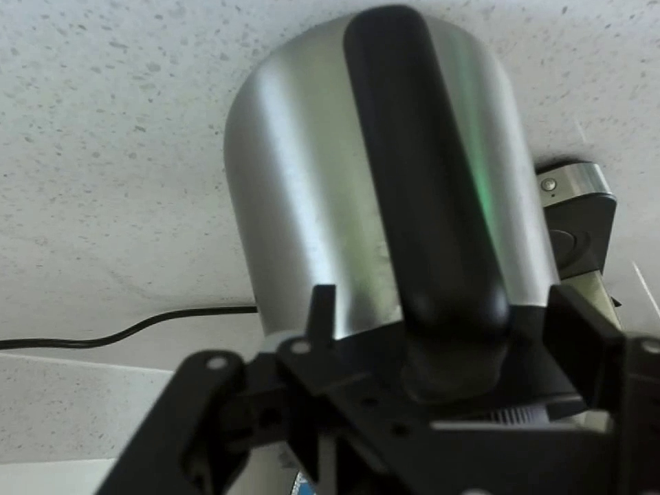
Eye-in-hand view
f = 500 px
Q: Could you estimate how far pixel (461,252) is from the camera? Roughly is fine.
A: approx. 6 in
Q: Along the viewing direction, how far away is pixel (559,78)? Roughly is fine.
A: approx. 11 in
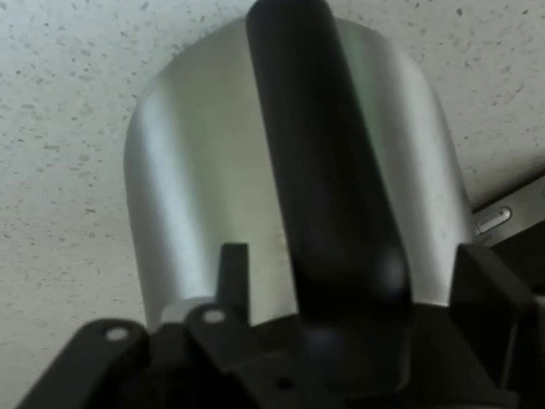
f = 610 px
Q: Could you estimate how far pixel (82,117) is from the camera? Roughly is fine.
A: approx. 11 in
Q: Along the viewing direction, how far away is pixel (163,138)? Roughly is fine.
A: approx. 9 in
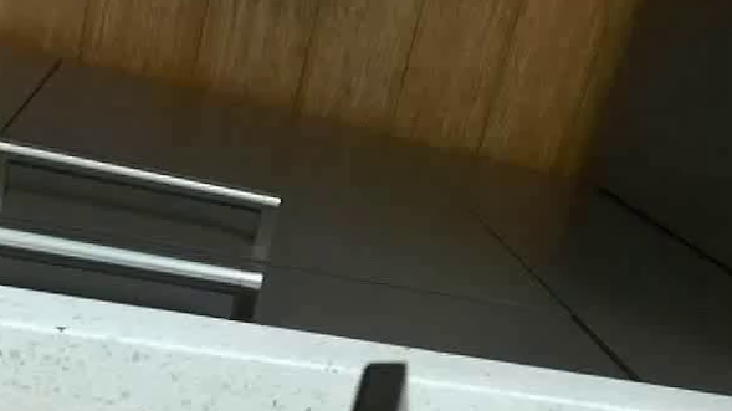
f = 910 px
Q: Could you estimate how far pixel (450,167) is from the camera? Roughly is fine.
A: approx. 45 in
Q: Along the viewing direction, how far away is pixel (460,91)? Roughly is fine.
A: approx. 51 in
